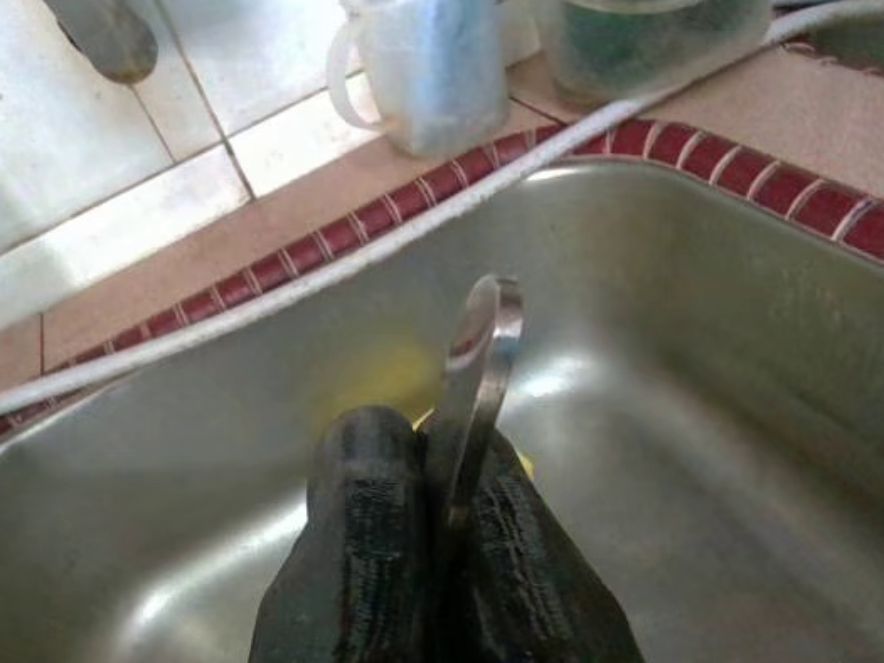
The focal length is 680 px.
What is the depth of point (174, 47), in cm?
32.4
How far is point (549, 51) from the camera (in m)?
0.311
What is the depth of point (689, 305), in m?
0.317
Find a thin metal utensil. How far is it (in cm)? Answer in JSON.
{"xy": [480, 404], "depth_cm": 6.9}
